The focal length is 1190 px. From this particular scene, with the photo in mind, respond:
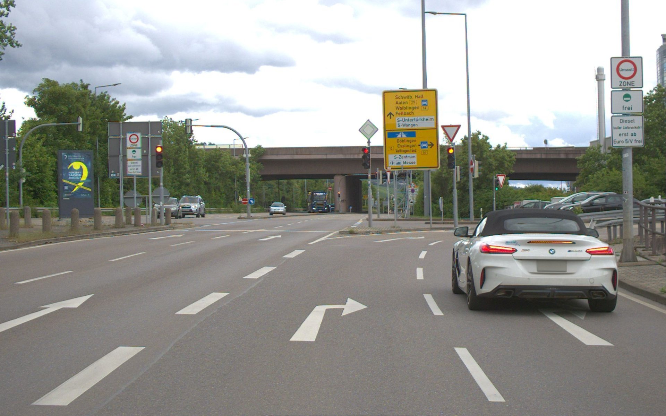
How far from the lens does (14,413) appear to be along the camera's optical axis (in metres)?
7.93

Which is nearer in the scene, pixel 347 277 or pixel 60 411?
pixel 60 411

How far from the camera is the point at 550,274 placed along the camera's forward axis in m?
14.2

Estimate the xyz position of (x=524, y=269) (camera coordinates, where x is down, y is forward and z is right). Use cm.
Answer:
(78, 1413, 230)

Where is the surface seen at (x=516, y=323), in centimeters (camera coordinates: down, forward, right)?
(142, 1421, 222)

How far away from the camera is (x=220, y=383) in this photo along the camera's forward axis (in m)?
9.41

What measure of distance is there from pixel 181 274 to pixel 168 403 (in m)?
12.5

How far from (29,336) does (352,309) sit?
4687 mm

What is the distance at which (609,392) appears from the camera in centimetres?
916

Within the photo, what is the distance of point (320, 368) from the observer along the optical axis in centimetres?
1024

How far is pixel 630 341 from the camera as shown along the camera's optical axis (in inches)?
493

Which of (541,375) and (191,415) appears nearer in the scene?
(191,415)

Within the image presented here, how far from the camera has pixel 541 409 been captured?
8497 mm

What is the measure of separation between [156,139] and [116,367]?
40.9 m

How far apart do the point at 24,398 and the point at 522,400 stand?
3.63m

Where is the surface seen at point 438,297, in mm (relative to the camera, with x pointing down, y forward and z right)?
(1349, 17195, 1560)

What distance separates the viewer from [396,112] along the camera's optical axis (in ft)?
159

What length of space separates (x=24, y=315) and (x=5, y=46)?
57.9m

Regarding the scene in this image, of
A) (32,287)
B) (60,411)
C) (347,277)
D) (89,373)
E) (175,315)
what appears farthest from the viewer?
(347,277)

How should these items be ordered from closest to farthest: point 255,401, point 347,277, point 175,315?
1. point 255,401
2. point 175,315
3. point 347,277

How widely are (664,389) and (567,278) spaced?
4.80 m

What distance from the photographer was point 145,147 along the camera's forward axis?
47714 mm

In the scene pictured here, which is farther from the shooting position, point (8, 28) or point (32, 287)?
point (8, 28)
